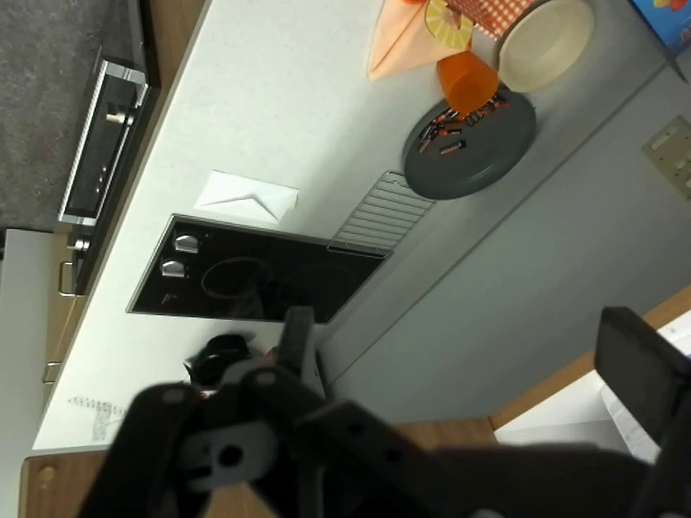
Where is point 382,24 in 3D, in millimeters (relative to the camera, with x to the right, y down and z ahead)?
(51, -325, 732)

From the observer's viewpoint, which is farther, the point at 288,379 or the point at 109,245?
the point at 109,245

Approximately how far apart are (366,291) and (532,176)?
483 mm

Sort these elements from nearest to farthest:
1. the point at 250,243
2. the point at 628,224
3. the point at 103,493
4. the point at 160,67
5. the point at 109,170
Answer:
the point at 103,493
the point at 628,224
the point at 160,67
the point at 250,243
the point at 109,170

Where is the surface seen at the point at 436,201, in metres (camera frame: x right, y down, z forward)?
(0.187, -0.118, 1.086)

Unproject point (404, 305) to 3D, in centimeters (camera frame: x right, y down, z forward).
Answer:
(13.9, 10.9, 123.9)

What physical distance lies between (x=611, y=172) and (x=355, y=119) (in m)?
0.431

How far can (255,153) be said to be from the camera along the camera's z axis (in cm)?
85.8

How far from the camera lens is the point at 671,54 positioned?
697 millimetres

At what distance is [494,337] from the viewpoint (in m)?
1.038

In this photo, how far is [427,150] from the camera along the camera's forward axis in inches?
37.37

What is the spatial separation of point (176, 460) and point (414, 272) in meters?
1.129

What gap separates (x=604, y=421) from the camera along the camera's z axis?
0.724m

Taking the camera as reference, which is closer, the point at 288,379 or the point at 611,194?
the point at 288,379

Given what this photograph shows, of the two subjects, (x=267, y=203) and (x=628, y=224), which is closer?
(x=628, y=224)

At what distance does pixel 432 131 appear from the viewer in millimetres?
916

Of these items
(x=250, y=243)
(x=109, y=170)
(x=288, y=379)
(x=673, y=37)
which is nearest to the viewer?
(x=288, y=379)

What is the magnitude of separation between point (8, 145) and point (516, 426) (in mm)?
1784

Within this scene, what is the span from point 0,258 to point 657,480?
7.351ft

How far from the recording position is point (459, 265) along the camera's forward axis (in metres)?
1.118

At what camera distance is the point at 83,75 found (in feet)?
5.226

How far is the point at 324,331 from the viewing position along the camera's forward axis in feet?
4.616

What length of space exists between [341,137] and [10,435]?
133.8 cm
